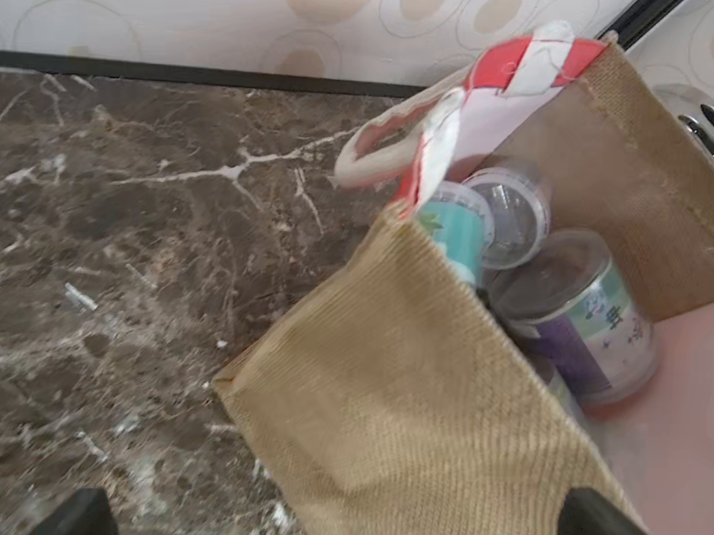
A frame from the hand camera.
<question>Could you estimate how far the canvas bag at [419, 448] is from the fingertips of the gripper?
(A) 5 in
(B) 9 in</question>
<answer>A</answer>
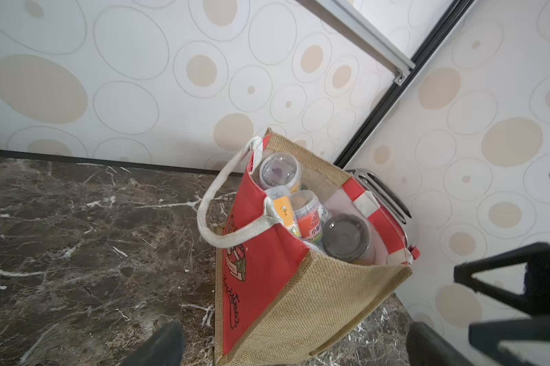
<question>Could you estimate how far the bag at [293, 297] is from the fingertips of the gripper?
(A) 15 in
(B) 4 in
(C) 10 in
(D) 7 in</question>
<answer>D</answer>
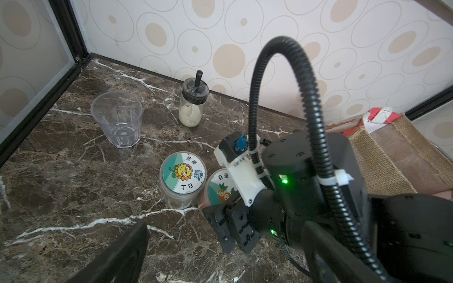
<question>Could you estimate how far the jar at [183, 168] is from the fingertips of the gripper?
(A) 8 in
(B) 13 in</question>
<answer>A</answer>
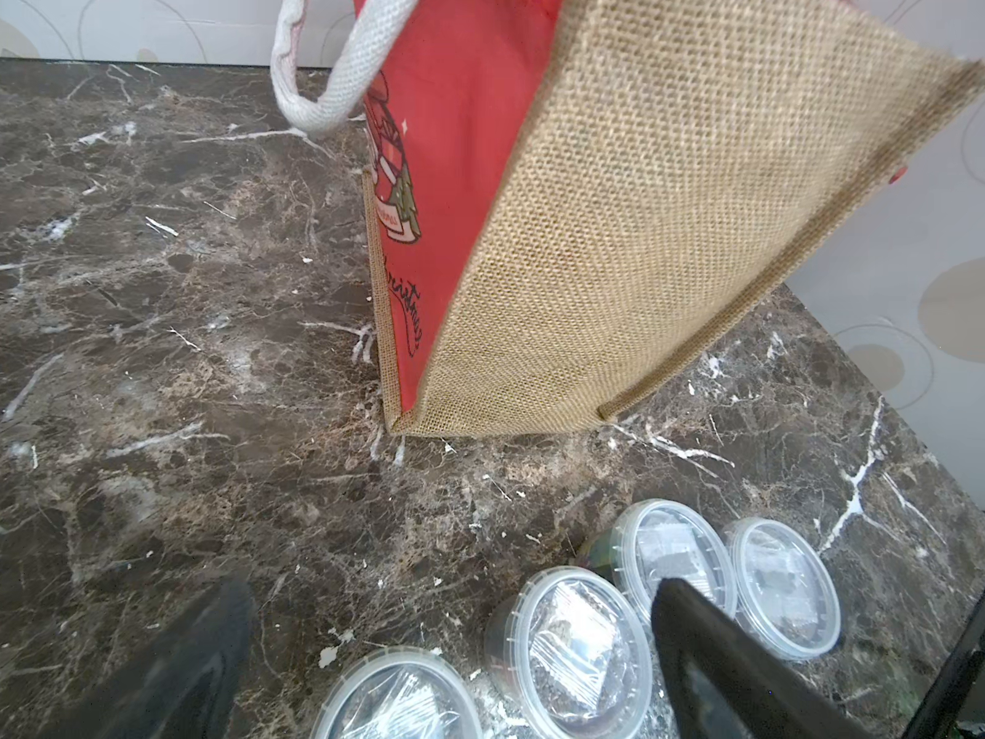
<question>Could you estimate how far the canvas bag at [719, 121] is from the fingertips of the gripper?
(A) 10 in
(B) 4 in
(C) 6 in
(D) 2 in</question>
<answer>C</answer>
